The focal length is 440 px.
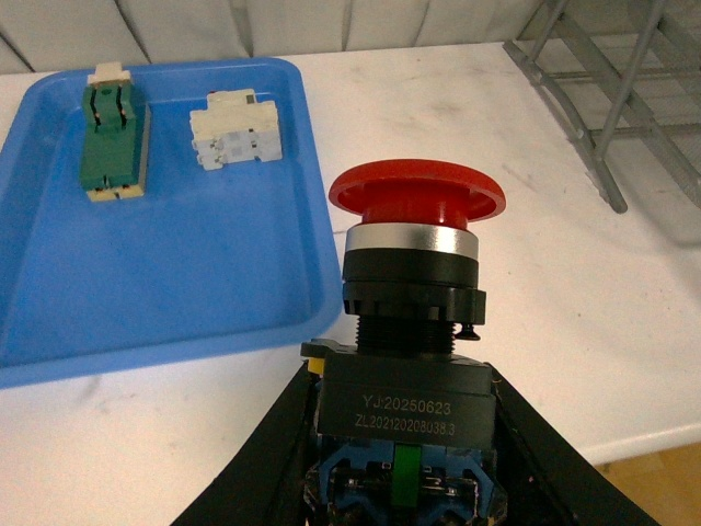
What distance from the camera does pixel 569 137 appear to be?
45.0 cm

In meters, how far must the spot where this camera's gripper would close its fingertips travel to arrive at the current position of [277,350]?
0.215

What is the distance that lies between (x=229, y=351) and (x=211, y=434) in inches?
2.11

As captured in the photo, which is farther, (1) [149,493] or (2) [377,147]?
(2) [377,147]

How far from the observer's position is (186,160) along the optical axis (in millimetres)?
403

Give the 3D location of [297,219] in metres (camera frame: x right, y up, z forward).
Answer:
(-0.044, 0.042, 0.369)

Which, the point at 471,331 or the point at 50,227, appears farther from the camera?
the point at 50,227

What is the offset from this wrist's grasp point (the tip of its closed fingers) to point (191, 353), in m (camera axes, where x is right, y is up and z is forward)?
(-0.107, -0.030, 0.167)

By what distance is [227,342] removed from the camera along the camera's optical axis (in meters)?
0.273

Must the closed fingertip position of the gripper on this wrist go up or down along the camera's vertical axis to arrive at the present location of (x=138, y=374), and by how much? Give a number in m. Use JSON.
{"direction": "down", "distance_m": 0.049}

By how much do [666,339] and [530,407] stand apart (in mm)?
325

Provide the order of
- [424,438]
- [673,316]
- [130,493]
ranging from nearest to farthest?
[424,438] → [130,493] → [673,316]

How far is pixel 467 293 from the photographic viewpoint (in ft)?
0.263

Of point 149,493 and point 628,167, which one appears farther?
point 628,167

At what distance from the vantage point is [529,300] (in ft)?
1.117

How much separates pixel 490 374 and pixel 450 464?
0.016 meters

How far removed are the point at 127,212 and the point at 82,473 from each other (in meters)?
0.204

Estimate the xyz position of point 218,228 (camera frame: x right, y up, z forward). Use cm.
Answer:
(-10.9, 3.4, 36.1)

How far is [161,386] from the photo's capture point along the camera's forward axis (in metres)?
0.288

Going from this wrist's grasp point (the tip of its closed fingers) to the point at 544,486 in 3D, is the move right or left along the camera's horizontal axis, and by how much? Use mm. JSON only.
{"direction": "right", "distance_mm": 20}

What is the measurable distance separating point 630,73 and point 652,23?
1.48 inches

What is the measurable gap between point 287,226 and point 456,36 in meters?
0.348

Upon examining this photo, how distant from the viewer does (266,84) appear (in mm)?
447

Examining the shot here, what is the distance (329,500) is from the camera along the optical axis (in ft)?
0.238

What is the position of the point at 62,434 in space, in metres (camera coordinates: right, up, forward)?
(-0.178, -0.102, 0.269)

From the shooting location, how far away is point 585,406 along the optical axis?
297 mm

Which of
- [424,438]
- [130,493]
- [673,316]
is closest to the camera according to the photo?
[424,438]
